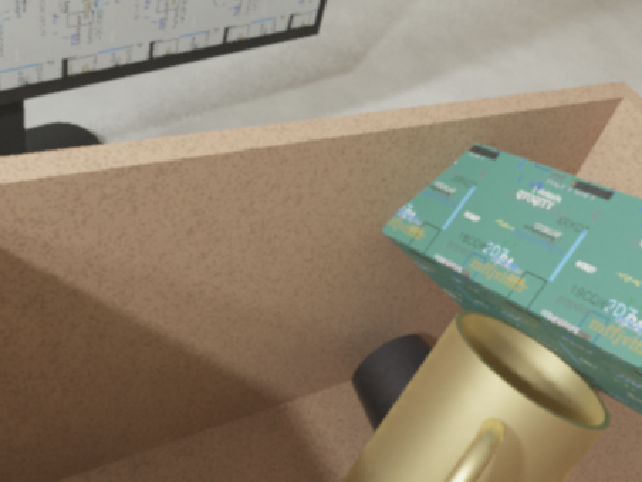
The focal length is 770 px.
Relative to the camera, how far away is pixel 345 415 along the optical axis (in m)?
0.491

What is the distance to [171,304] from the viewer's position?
35.6 cm

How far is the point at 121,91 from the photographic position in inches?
26.88

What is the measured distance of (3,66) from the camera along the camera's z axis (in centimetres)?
45.0

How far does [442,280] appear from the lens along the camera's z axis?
0.406 m

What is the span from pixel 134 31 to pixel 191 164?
0.232 metres

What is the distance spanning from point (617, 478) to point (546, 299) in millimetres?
231

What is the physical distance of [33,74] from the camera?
1.532 ft

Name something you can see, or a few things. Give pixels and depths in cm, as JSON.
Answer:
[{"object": "mug", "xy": [446, 431], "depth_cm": 31.4}, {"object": "box", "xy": [598, 283], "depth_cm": 30.1}]

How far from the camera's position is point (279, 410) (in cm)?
48.3

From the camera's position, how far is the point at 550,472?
310 mm

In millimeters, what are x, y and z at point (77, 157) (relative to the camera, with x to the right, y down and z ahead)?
(-87, -30, 281)

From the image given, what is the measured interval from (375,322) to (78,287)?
0.204 meters

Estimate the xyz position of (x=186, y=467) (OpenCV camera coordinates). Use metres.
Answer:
(-0.077, 0.130, 0.440)
